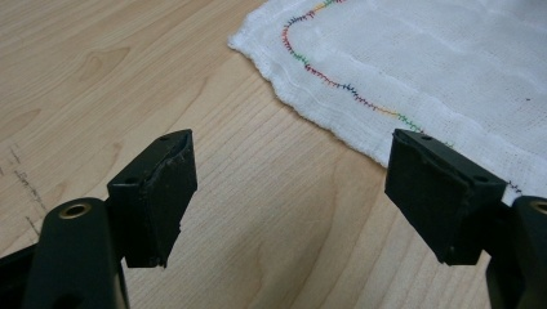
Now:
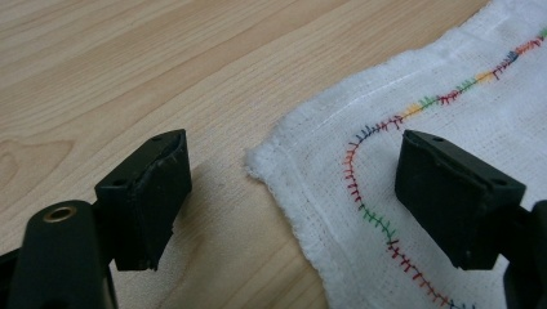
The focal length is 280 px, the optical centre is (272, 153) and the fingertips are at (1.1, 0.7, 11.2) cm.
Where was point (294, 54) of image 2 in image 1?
out of view
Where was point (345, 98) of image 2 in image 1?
[280, 6]
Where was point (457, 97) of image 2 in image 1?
out of view
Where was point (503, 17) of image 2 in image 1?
out of view
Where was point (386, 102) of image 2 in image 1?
[303, 4]
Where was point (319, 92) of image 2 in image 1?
[263, 3]
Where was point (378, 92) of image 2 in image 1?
[301, 2]
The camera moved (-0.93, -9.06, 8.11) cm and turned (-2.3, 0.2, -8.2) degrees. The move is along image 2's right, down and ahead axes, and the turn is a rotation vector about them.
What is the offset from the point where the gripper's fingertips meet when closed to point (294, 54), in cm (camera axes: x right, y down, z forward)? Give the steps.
Same point in image 1: out of view, so can't triangulate
Depth ~ 13.0 cm
Right of the camera = (x - centre x) * depth / focal length = (294 - 272) * 13.0 / 280 = 1.0 cm
Down from the camera = (y - centre y) * depth / focal length = (54 - 153) * 13.0 / 280 = -4.6 cm
From the fingertips = (right, down, depth) - fingertips = (1.0, -4.6, 13.0) - (1.1, 0.7, 11.2) = (-0.1, -5.3, 1.8) cm
If I closed now, would that point be between the fingertips? no
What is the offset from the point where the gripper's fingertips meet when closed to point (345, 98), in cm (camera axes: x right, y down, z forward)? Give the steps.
Same point in image 1: (280, 6)
Lens distortion: small
Corrected for the turn = (280, 6) rotated by (2.3, -0.2, 8.2) degrees = (301, -6)
Parallax in y = -6 - 98 = -104 px
Pixels from centre = -6 - 153 = -159 px
Depth = (focal length * move down - pixels from centre * move ahead) / parallax = (280 * (-9.06) - (-159) * 8.11) / (-104) = (-2536.8 - (-1289.49)) / (-104) = -1247.31 / (-104) = 12.0 cm
Right of the camera = (x - centre x) * depth / focal length = (345 - 272) * 12.0 / 280 = 3.1 cm
Down from the camera = (y - centre y) * depth / focal length = (98 - 153) * 12.0 / 280 = -2.4 cm
From the fingertips = (right, down, depth) - fingertips = (3.1, -2.4, 12.0) - (1.1, 0.7, 11.2) = (2.0, -3.1, 0.8) cm
If I closed now, would that point be between the fingertips? no
